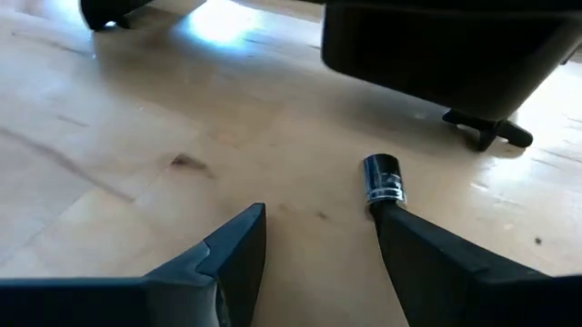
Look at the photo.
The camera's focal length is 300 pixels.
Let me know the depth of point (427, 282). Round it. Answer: 7 cm.
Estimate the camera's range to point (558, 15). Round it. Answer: 8 cm.
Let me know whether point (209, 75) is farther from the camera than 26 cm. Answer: No.
